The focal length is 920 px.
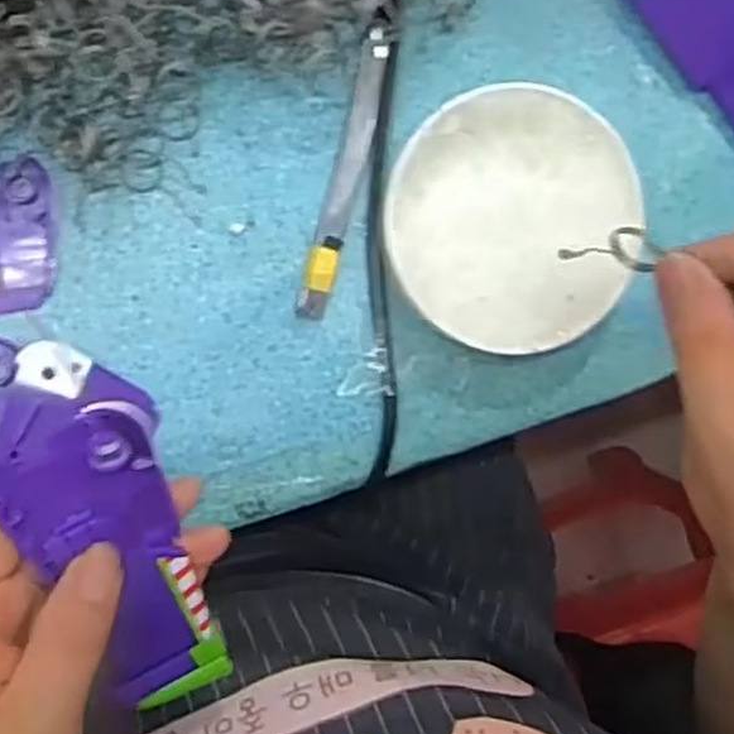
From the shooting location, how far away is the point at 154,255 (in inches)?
15.29

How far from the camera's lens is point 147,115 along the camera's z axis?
1.251 ft

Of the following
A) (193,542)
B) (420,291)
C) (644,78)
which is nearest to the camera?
(193,542)

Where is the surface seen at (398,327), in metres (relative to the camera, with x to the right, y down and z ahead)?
(0.013, -0.017, 0.400)

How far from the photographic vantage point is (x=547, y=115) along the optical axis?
1.294ft

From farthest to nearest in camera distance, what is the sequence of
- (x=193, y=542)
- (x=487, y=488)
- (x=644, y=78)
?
(x=487, y=488) > (x=644, y=78) > (x=193, y=542)

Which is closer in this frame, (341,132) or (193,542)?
(193,542)

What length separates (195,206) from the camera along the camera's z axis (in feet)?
1.282

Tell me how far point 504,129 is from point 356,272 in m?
0.084

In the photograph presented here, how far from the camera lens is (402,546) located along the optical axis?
0.526 metres

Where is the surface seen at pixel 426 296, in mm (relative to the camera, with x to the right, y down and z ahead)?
(24, -28, 380)

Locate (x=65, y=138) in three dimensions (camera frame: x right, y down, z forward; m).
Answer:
(-0.122, -0.092, 0.366)

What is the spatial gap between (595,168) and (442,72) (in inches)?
3.04

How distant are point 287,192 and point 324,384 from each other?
84 mm

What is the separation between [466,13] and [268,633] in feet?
0.932

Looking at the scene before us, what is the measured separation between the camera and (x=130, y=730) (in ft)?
1.195

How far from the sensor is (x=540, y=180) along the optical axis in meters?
0.400

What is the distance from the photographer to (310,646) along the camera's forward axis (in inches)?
15.56

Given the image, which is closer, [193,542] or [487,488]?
[193,542]

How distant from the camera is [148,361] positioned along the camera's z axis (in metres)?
0.389

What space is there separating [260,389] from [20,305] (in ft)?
0.354

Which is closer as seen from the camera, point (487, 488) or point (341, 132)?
point (341, 132)

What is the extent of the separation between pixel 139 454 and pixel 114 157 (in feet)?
0.517
